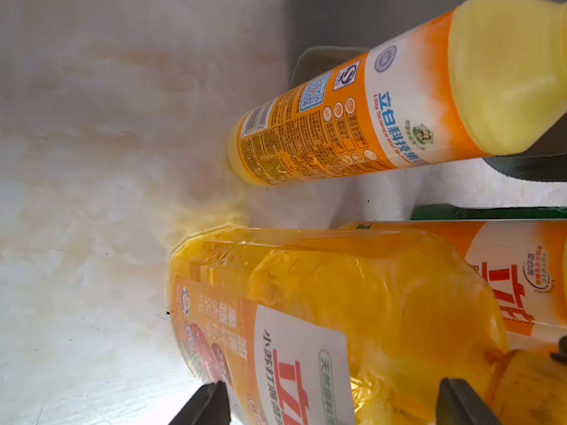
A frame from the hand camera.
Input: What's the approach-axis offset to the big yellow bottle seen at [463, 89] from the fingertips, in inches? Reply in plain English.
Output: Along the tool axis, the big yellow bottle seen at [463, 89] sits beyond the tool tip by 2.4 in.
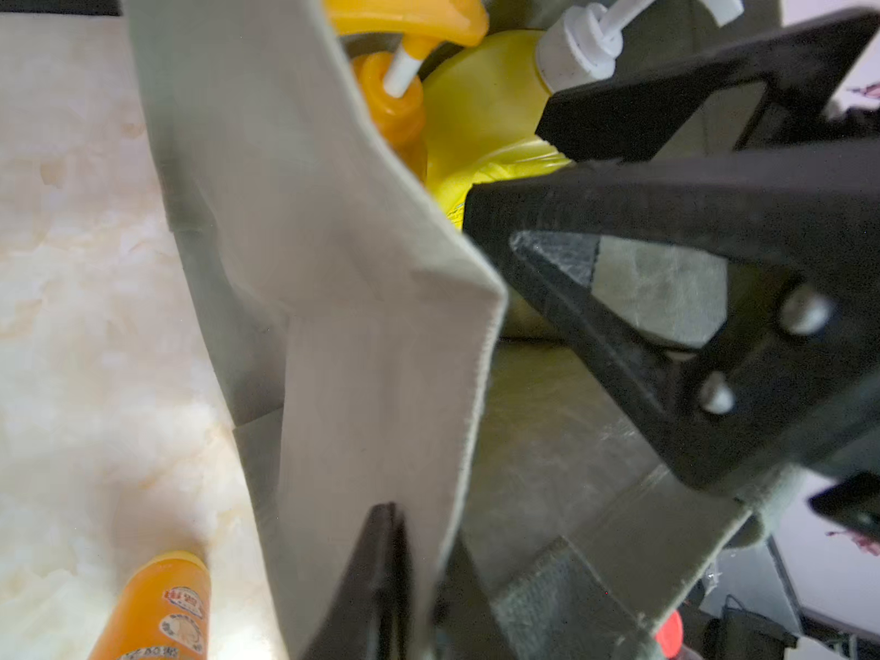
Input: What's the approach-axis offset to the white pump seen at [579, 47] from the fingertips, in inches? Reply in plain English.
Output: Along the tool axis, the white pump seen at [579, 47] sits beyond the tool tip by 5.5 in.
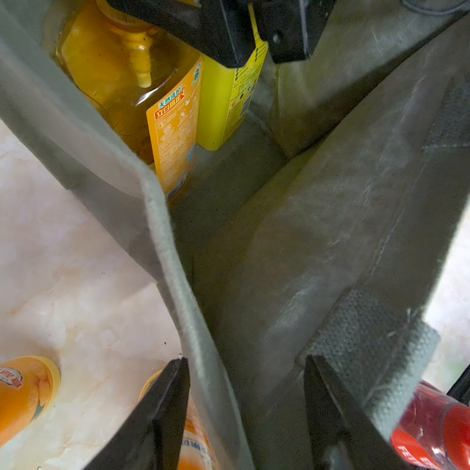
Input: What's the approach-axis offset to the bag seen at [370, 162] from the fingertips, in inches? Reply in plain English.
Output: Along the tool axis, the bag seen at [370, 162] sits beyond the tool tip by 3.2 in.
